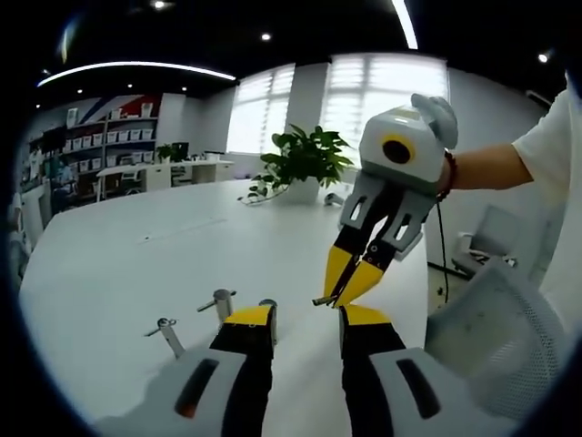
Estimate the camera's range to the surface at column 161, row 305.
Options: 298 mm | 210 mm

210 mm

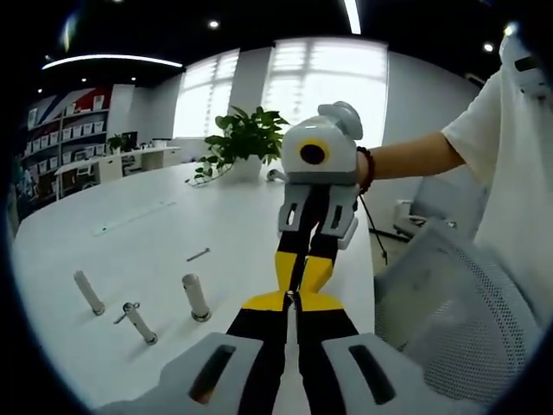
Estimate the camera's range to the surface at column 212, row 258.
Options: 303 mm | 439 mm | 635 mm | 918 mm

303 mm

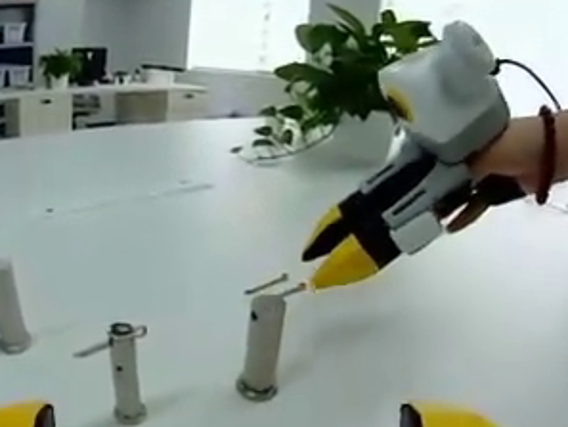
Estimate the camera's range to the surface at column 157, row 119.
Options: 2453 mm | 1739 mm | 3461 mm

3461 mm

